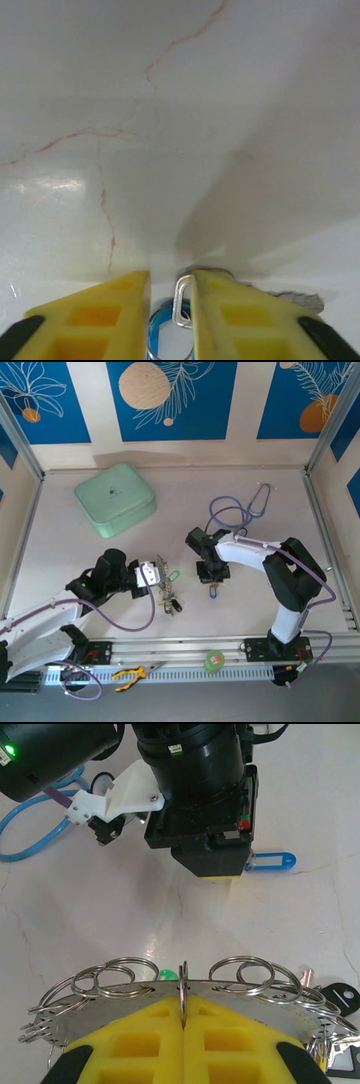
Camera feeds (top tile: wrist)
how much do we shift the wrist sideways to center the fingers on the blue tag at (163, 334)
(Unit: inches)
0.1 in left
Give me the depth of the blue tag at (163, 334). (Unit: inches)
4.3 in
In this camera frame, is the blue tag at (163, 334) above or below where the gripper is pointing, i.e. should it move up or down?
Down
